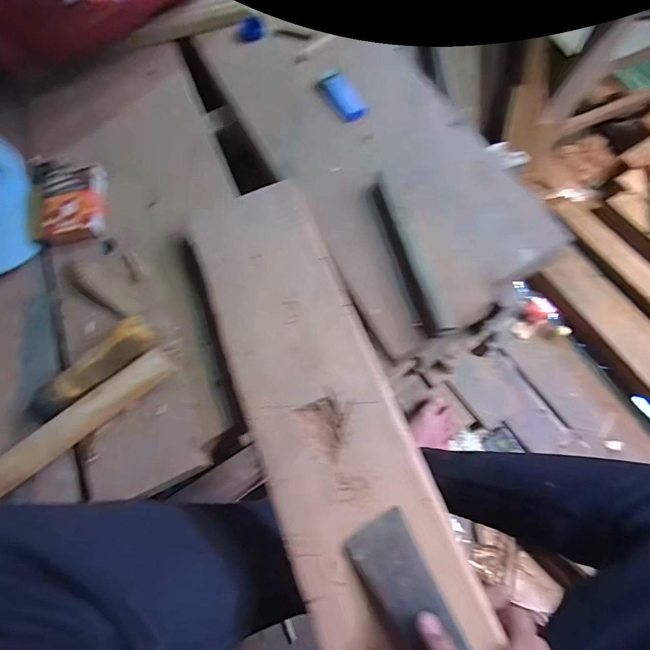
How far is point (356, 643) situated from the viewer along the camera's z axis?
0.874 ft

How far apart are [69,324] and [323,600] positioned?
1.112 feet

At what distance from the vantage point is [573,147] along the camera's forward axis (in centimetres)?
121.5

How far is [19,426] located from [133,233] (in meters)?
0.213

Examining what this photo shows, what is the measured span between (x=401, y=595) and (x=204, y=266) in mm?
308

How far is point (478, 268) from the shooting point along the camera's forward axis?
379mm

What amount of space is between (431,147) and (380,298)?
19.3 cm

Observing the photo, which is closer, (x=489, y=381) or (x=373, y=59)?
(x=373, y=59)

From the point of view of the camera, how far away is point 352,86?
1.531ft

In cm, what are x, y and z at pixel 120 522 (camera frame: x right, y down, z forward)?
(-15.9, 15.3, 30.6)

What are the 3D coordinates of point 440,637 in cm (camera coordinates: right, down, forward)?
(7.0, 18.9, 23.8)

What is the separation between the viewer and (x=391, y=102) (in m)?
0.463

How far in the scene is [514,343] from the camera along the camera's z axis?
3.459 feet

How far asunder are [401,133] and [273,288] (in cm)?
24.3

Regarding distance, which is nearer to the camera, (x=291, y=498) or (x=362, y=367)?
(x=291, y=498)

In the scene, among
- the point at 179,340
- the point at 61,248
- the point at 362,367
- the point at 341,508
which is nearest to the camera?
the point at 341,508

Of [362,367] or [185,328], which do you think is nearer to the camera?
[362,367]

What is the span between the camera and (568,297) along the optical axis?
102.6 centimetres

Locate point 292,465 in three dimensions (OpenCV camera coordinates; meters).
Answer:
(-0.025, 0.109, 0.304)

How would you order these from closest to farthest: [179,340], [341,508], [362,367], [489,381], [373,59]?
1. [341,508]
2. [362,367]
3. [179,340]
4. [373,59]
5. [489,381]

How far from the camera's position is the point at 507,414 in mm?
978

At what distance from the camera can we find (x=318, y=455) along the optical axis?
1.012 ft

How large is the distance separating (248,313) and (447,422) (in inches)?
22.22
